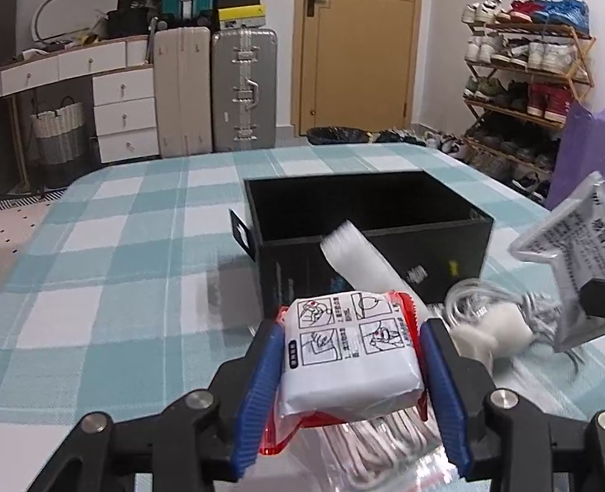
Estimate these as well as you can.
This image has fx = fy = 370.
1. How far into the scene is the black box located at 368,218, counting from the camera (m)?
It's 0.356 meters away.
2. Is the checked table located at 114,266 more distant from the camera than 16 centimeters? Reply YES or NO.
YES
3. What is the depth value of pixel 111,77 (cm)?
It's roughly 159.5 centimeters from the lens.
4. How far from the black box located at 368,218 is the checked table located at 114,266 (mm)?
It's about 253 millimeters.
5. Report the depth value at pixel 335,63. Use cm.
231.4 centimeters, roughly.
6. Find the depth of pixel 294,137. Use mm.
Estimated at 2468 millimeters.
